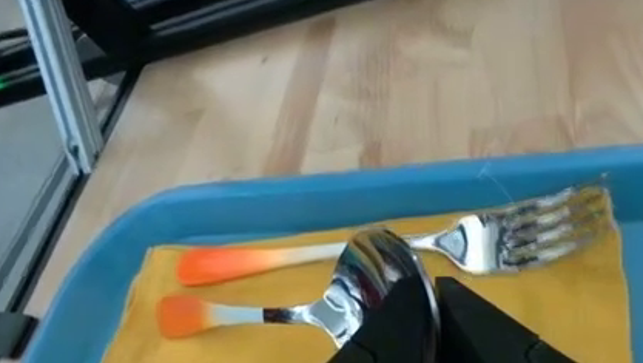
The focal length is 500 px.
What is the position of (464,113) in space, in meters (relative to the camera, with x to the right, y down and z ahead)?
(0.072, -0.034, 0.244)

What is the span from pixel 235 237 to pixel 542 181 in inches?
5.98

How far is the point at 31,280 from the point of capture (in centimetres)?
34.0

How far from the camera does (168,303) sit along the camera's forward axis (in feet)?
0.820

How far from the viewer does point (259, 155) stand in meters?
0.303

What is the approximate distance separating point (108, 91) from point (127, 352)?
261 mm

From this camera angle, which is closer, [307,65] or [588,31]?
[588,31]

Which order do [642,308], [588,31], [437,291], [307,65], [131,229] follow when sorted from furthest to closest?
[307,65] → [131,229] → [588,31] → [642,308] → [437,291]

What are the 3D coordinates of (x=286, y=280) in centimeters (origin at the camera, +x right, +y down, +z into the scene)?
(-1.5, 4.4, 22.5)

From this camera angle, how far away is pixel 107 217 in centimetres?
34.1

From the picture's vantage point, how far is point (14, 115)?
2627mm

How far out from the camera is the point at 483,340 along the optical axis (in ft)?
0.231

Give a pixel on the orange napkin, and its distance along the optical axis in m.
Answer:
(582,323), 0.152 m

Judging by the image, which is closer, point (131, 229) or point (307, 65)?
point (131, 229)

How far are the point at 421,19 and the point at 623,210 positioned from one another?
177mm

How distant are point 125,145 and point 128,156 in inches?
0.57

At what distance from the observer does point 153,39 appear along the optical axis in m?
0.421

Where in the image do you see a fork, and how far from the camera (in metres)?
[498,237], 0.182 metres

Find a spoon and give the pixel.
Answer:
(341, 298)

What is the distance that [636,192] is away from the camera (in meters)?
0.167
